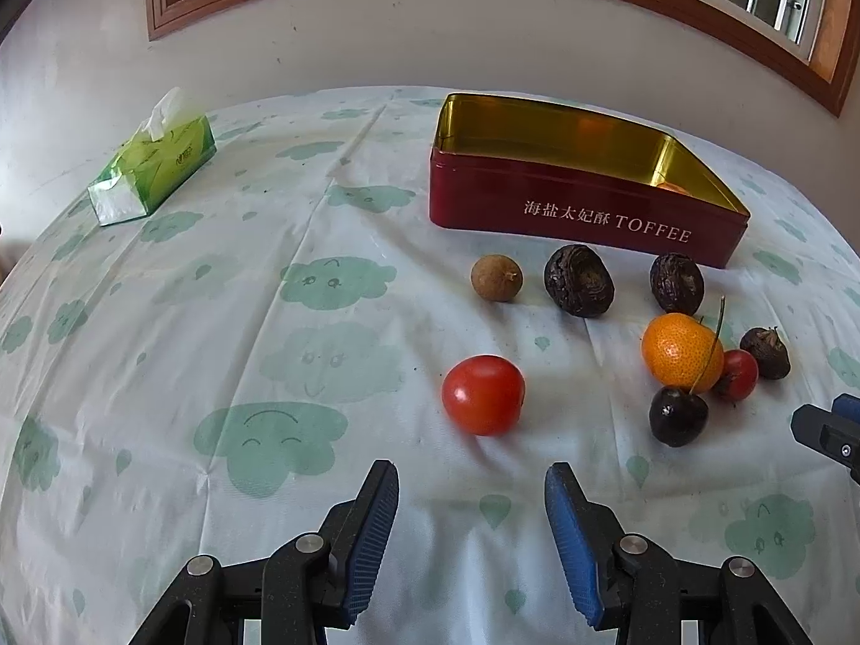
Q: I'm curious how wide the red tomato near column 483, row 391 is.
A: 0.030 meters
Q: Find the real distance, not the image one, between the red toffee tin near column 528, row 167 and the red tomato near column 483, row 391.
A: 0.142 meters
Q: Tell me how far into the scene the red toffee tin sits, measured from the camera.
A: 0.197 meters
